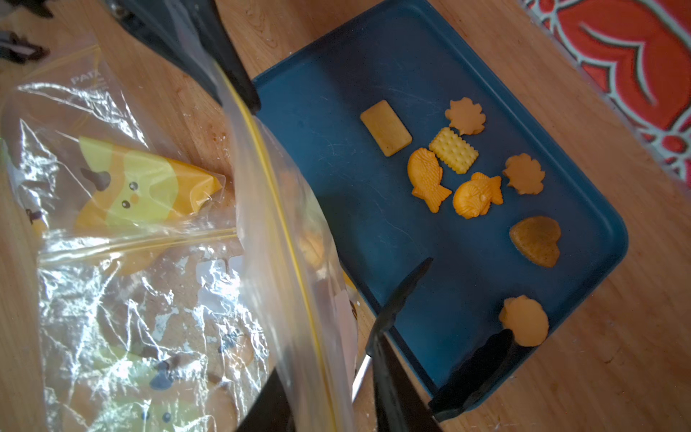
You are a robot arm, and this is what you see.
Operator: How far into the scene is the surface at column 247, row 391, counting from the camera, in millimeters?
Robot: It's roughly 221 mm from the lens.
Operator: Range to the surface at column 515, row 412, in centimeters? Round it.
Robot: Estimated at 23 cm.
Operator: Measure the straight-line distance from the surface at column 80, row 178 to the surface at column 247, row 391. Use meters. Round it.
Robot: 0.23 m or so.
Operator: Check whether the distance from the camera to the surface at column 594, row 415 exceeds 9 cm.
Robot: Yes
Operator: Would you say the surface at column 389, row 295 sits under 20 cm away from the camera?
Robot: No
